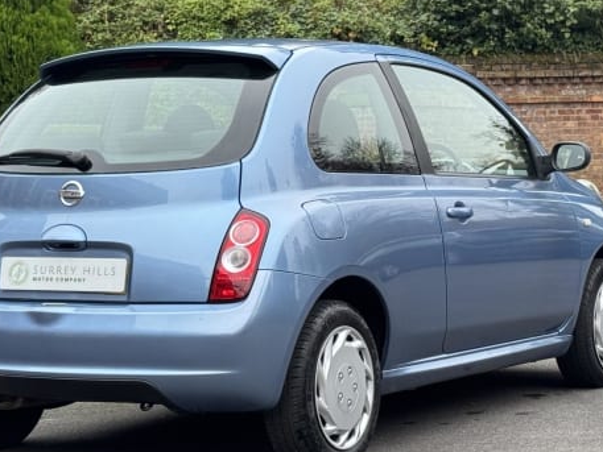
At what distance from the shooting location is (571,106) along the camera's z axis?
22.2 metres

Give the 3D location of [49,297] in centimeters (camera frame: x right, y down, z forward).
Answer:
(-96, 27, 609)

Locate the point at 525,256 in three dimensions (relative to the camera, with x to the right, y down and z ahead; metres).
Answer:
(1.07, 0.14, 7.68)

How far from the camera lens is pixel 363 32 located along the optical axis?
71.4ft

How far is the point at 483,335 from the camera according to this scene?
7392 mm

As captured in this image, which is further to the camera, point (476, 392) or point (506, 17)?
point (506, 17)

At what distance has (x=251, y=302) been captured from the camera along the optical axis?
584 cm

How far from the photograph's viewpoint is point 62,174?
628cm

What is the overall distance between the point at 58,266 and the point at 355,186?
1.28 metres

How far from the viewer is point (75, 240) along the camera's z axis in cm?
607

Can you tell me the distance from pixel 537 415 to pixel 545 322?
0.50m

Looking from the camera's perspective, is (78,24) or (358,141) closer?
(358,141)

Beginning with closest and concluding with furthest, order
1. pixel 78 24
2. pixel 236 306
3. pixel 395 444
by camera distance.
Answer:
pixel 236 306 < pixel 395 444 < pixel 78 24

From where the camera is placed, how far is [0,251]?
624 centimetres

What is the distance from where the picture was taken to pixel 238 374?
5.83 metres

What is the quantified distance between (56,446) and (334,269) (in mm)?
1736

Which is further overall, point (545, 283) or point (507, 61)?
point (507, 61)

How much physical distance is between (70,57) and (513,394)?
3.02 m

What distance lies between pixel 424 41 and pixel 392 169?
1510cm

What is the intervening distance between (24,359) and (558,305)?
119 inches

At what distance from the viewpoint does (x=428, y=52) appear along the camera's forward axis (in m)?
21.8

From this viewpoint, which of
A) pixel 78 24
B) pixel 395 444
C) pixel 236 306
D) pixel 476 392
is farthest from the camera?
pixel 78 24

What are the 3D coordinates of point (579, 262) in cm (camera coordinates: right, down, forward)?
(141, 19, 818)
